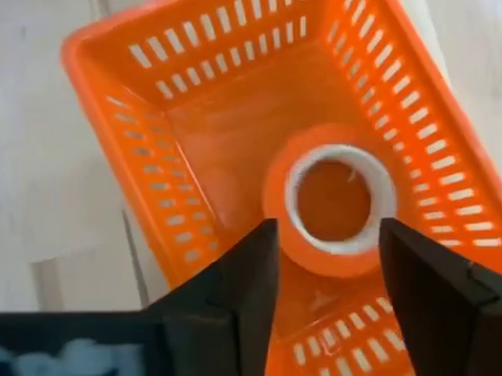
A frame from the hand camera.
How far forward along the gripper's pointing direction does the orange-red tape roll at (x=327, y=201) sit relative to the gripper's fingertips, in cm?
5.7 cm.

